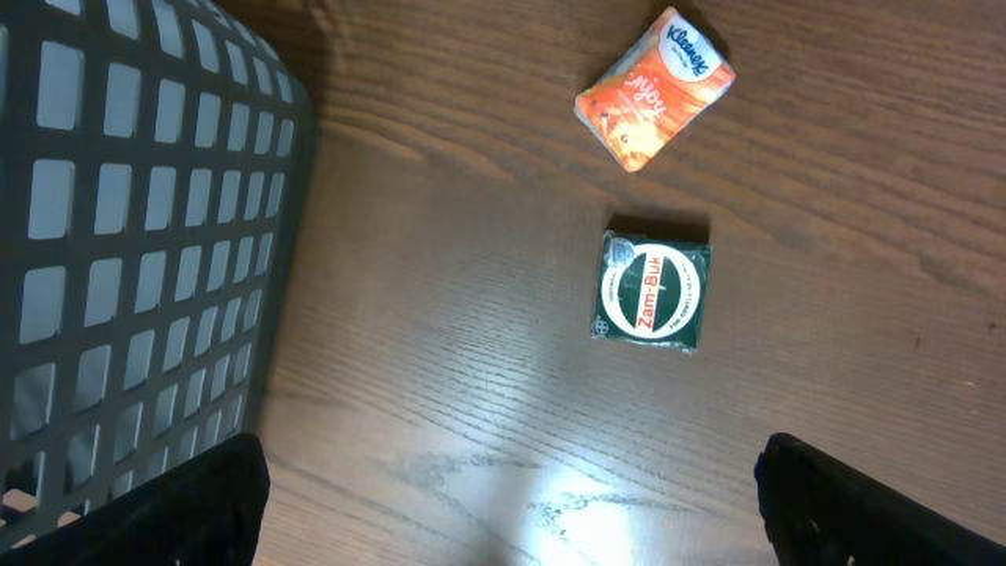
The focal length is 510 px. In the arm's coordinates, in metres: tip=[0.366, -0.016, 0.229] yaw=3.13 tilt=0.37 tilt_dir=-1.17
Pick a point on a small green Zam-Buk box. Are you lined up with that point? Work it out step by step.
Small green Zam-Buk box: at (654, 272)
Going straight down, the gripper lands at: (561, 291)
Error right in the picture ≈ 0.054 m
Error up in the picture ≈ 0.017 m
Picture right, in the arm's axes = (cos(yaw), sin(yaw)) = (cos(3.13), sin(3.13)) = (-1.000, 0.012)
Picture up, in the arm's axes = (-sin(yaw), cos(yaw)) = (-0.012, -1.000)
Move = error right * picture right + error up * picture up = 0.054 * (-1.000, 0.012) + 0.017 * (-0.012, -1.000) = (-0.054, -0.016) m
Target = tip + move = (0.366, -0.016) + (-0.054, -0.016) = (0.312, -0.032) m
Length of the move = sqrt((-0.054)^2 + (-0.016)^2) = 0.056 m
Lined up (within 0.02 m)? 0.056 >= 0.02, so no
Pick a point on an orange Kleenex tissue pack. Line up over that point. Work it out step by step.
Orange Kleenex tissue pack: at (671, 76)
Going straight down, the gripper lands at: (561, 291)
Error right in the picture ≈ 0.057 m
Error up in the picture ≈ 0.123 m
Picture right, in the arm's axes = (cos(yaw), sin(yaw)) = (cos(3.13), sin(3.13)) = (-1.000, 0.012)
Picture up, in the arm's axes = (-sin(yaw), cos(yaw)) = (-0.012, -1.000)
Move = error right * picture right + error up * picture up = 0.057 * (-1.000, 0.012) + 0.123 * (-0.012, -1.000) = (-0.058, -0.122) m
Target = tip + move = (0.366, -0.016) + (-0.058, -0.122) = (0.308, -0.138) m
Length of the move = sqrt((-0.058)^2 + (-0.122)^2) = 0.135 m
Lined up already (within 0.02 m)? 0.135 >= 0.02, so no
